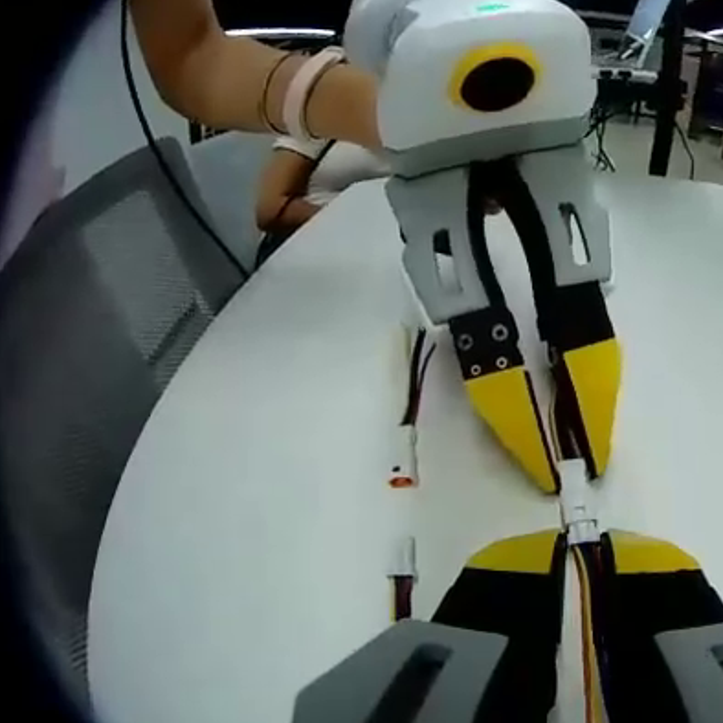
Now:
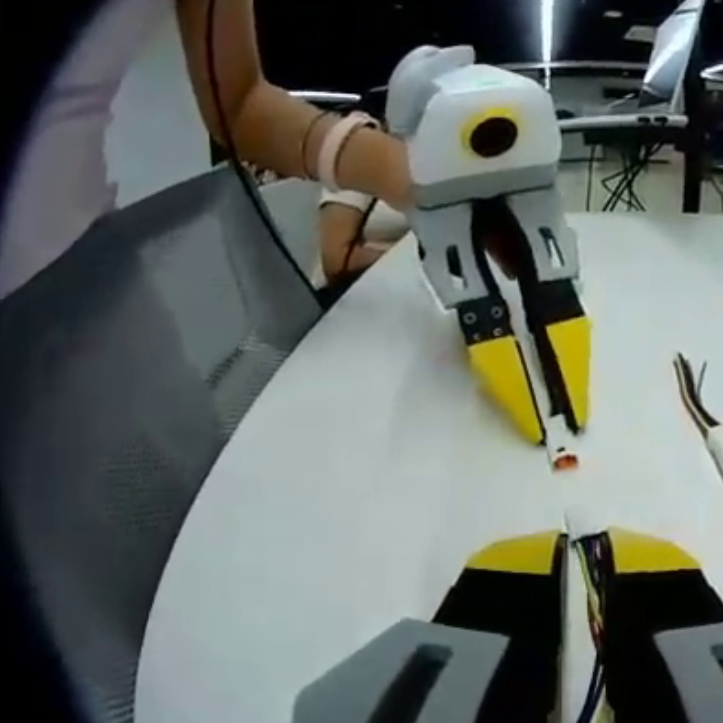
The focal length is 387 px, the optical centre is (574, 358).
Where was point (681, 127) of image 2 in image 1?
[649, 83]
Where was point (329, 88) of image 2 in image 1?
[317, 26]
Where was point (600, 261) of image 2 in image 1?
hidden
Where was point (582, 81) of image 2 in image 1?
hidden
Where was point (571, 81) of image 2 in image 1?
hidden
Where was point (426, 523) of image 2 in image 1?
[279, 521]
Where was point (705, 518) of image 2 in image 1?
hidden
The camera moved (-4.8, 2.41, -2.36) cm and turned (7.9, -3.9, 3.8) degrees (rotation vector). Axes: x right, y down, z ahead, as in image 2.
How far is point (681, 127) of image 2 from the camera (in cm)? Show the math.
In image 1: (649, 83)
Lens distortion: too large to triangulate
Estimated depth ≈ 47.7 cm
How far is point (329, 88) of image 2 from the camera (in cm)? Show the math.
In image 1: (317, 26)
Lens distortion: too large to triangulate
Estimated depth ≈ 367.5 cm
